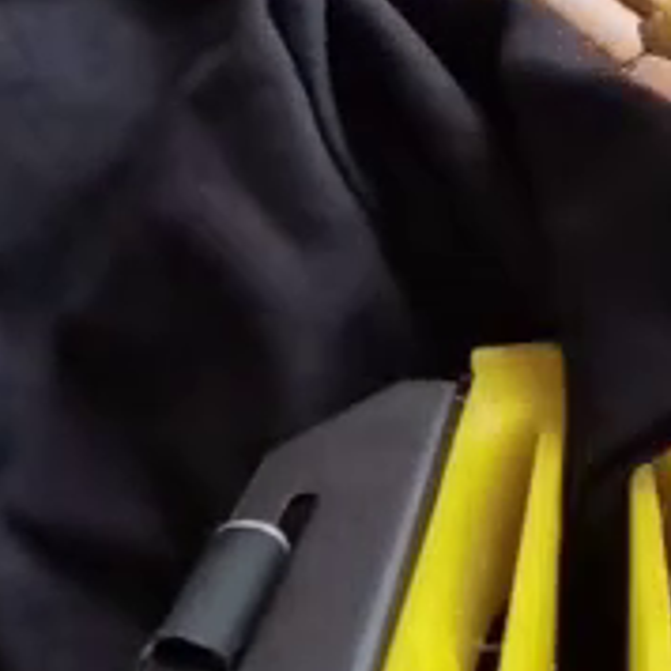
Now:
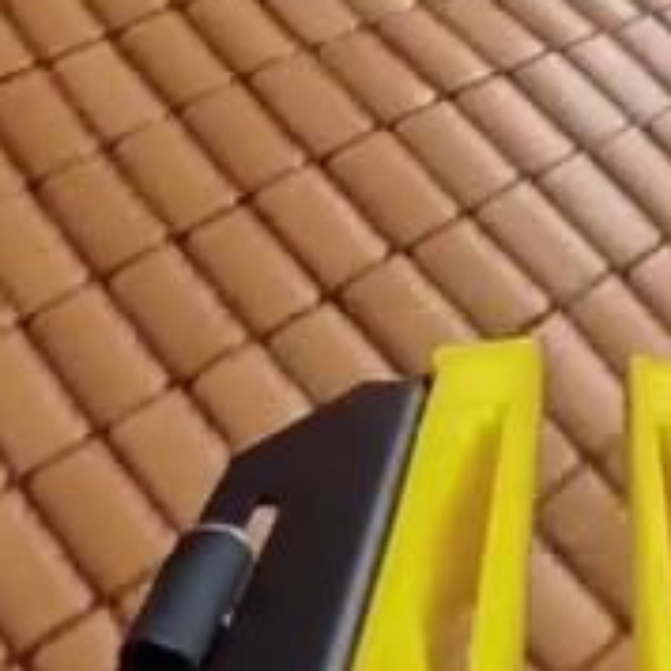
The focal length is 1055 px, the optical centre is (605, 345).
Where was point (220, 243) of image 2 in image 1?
out of view
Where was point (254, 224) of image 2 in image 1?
out of view
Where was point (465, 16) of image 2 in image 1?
out of view
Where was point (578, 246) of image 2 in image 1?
out of view
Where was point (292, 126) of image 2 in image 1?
out of view
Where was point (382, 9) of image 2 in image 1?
out of view
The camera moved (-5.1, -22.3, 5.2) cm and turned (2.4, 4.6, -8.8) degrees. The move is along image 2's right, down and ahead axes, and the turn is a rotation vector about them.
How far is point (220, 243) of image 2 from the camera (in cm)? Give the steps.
In image 1: out of view, so can't triangulate
Estimated depth: about 30.2 cm
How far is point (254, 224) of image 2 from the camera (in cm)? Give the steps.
In image 1: out of view, so can't triangulate
Estimated depth: about 30.9 cm
